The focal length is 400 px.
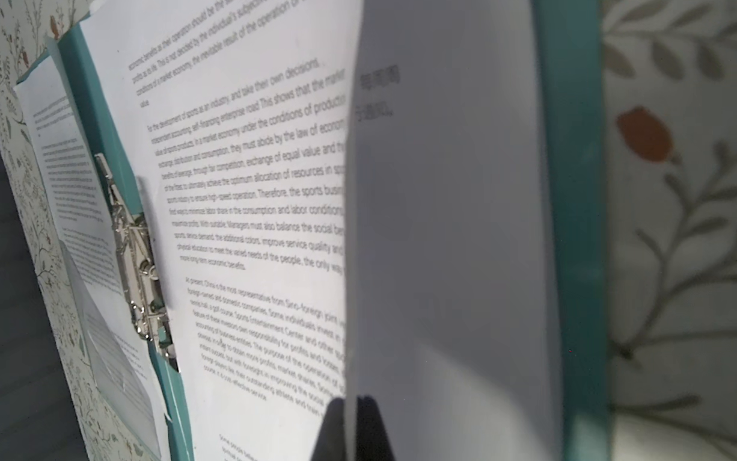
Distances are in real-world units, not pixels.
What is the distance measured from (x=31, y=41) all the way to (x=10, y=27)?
6.5cm

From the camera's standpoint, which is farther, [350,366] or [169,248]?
[169,248]

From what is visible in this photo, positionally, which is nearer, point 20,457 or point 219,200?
point 219,200

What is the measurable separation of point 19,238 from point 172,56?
2.019 feet

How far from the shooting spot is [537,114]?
7.8cm

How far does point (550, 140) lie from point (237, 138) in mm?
106

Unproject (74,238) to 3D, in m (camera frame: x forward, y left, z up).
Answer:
(0.353, 0.262, -0.005)

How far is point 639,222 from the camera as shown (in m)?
0.073

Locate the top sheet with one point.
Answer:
[247, 151]

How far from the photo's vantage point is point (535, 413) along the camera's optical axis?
3.83 inches

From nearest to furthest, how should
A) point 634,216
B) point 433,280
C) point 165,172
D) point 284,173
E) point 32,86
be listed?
point 634,216 → point 433,280 → point 284,173 → point 165,172 → point 32,86

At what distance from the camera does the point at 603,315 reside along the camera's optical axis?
0.082 metres

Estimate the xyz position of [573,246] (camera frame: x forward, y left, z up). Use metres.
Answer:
(0.082, -0.040, -0.003)

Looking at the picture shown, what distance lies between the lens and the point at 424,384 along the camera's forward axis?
0.117 m

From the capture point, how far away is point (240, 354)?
0.607 ft

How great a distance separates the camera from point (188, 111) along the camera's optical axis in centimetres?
16.1

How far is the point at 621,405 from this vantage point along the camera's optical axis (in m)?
0.086

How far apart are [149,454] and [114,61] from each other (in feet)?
1.061
